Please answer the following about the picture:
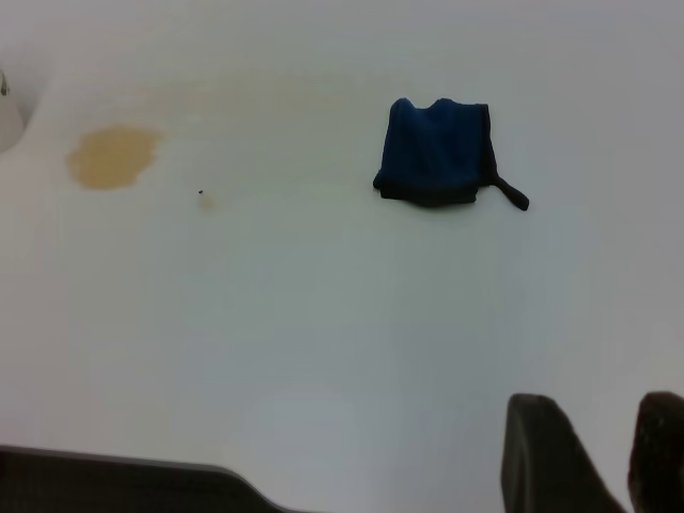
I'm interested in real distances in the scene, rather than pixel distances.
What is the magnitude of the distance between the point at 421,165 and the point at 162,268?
0.247 metres

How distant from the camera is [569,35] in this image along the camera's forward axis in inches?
27.72

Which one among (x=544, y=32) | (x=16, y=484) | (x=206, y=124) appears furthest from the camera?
(x=544, y=32)

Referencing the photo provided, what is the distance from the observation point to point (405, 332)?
0.514 metres

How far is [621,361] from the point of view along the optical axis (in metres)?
0.495

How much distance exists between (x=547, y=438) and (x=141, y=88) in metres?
0.651

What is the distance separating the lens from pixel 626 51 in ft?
2.259

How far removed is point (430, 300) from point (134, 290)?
245 mm

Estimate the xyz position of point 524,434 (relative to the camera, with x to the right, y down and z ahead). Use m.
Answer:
(0.031, 0.028, 0.106)

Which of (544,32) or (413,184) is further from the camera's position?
(544,32)

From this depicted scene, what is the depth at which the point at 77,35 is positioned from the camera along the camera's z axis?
0.723m

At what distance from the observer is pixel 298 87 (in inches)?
26.45

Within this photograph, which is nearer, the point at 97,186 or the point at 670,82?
the point at 97,186

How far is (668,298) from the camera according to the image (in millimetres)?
525

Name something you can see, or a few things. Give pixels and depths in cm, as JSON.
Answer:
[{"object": "rag", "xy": [437, 153], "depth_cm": 59.7}]

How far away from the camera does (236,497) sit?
44.7 cm

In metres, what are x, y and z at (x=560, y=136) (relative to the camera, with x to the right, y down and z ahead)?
(0.214, -0.120, 0.625)

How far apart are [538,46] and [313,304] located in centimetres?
38.9
